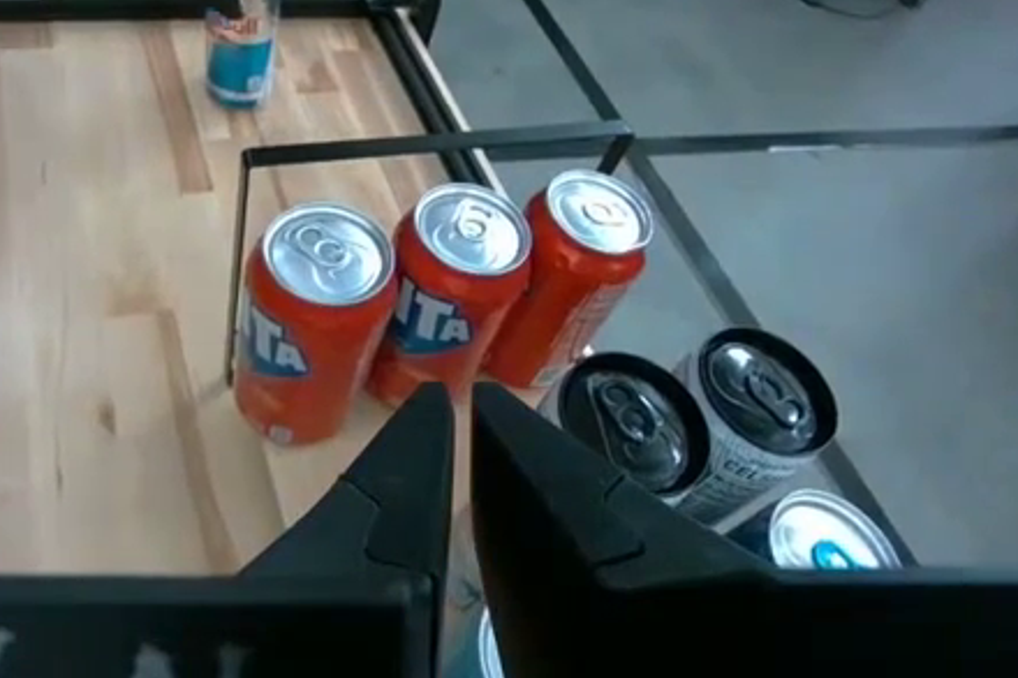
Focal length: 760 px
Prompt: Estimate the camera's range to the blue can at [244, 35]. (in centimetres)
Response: 53.8cm from the camera.

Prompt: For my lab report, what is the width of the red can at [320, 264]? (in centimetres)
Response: Somewhere near 5.9cm.

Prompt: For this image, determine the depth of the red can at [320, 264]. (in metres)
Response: Maybe 0.305m.

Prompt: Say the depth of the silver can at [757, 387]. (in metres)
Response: About 0.274m.

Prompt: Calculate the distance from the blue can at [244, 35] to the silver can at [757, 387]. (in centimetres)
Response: Just about 42.0cm.

